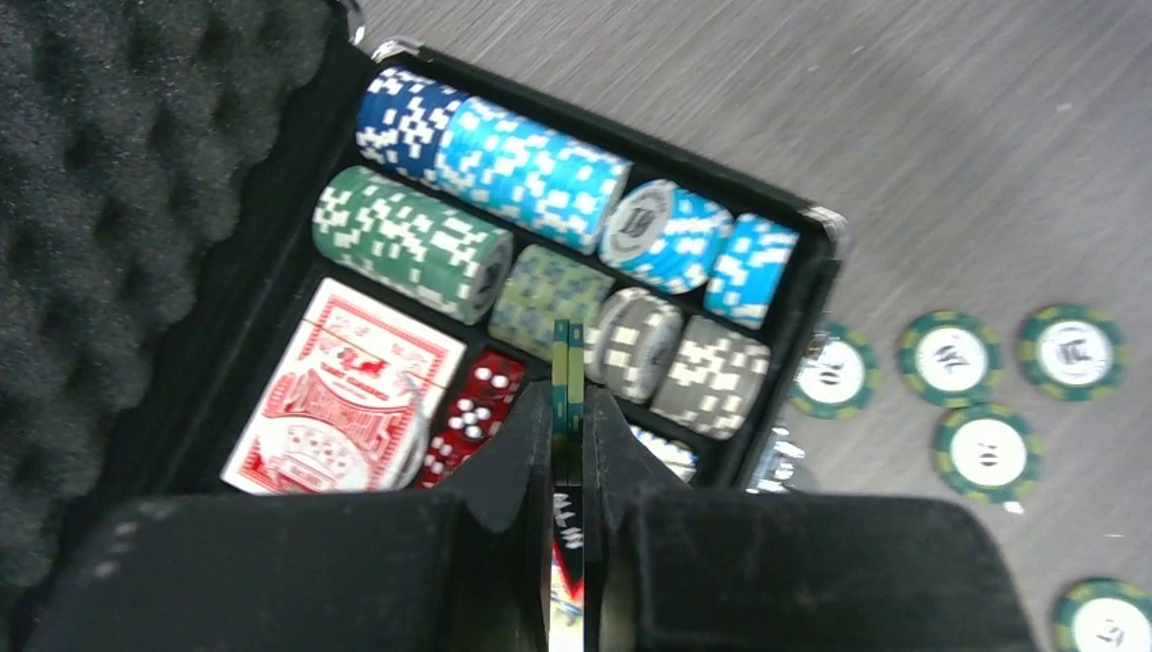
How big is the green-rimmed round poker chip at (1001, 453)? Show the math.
Actual size ≈ 4.4 cm
Edges: (933, 453), (1042, 453)
Size in the image = 1042 − 933 = 109 px
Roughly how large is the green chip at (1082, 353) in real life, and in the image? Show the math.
Actual size ≈ 4.4 cm
Edges: (1016, 353), (1128, 353)
Size in the image = 1128 − 1016 = 112 px
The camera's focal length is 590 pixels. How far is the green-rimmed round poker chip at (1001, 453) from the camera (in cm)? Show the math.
Distance = focal length × actual size ÷ size in the image = 590 × 4.4 ÷ 109 = 23.8 cm
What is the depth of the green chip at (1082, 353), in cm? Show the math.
Distance = focal length × actual size ÷ size in the image = 590 × 4.4 ÷ 112 = 23.2 cm
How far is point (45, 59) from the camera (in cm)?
16.2
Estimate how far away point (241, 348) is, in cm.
22.2
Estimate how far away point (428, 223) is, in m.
0.217
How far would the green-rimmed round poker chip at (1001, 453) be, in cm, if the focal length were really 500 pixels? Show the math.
Distance = focal length × actual size ÷ size in the image = 500 × 4.4 ÷ 109 = 20.2 cm
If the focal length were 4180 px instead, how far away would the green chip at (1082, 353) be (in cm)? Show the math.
Distance = focal length × actual size ÷ size in the image = 4180 × 4.4 ÷ 112 = 164.2 cm
